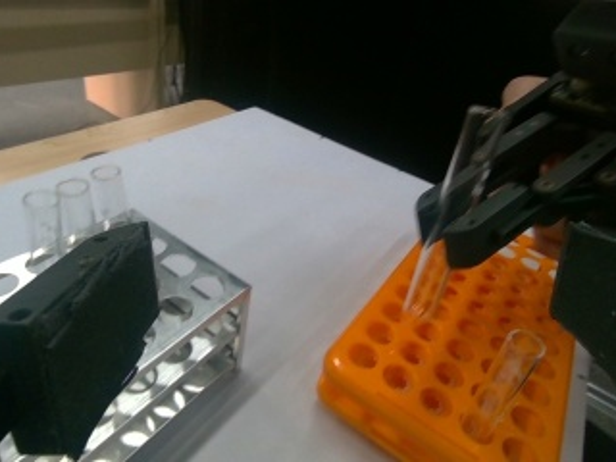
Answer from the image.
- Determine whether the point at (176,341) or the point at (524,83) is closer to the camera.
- the point at (176,341)
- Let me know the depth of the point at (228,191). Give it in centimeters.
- 44.2 centimetres
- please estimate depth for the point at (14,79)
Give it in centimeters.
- 141.0 centimetres
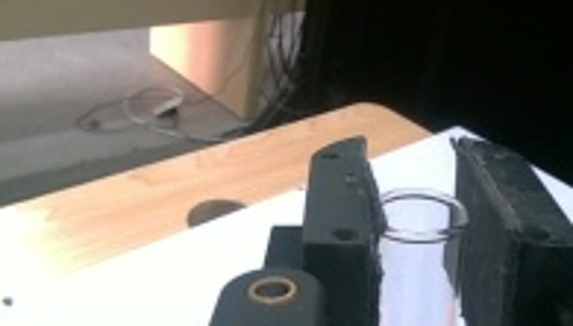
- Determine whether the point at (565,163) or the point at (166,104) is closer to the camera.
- the point at (565,163)
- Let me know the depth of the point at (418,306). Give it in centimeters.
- 8.7 centimetres
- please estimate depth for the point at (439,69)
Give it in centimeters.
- 136.2 centimetres
